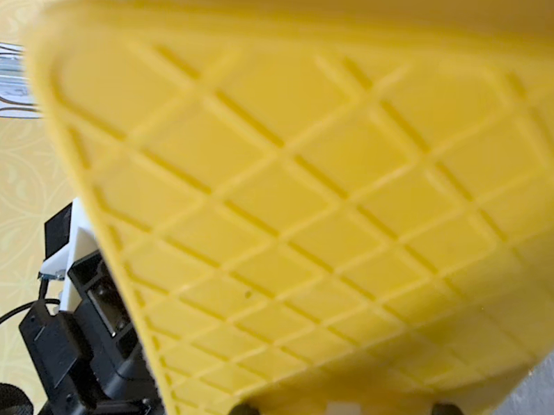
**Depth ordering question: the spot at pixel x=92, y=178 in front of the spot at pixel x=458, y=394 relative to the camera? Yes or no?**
Yes.

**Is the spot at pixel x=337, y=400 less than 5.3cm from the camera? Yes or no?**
No.

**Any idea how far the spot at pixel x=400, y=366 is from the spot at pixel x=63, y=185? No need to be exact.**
It's about 77cm.

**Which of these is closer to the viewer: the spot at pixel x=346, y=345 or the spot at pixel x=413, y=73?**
The spot at pixel x=413, y=73 is closest.

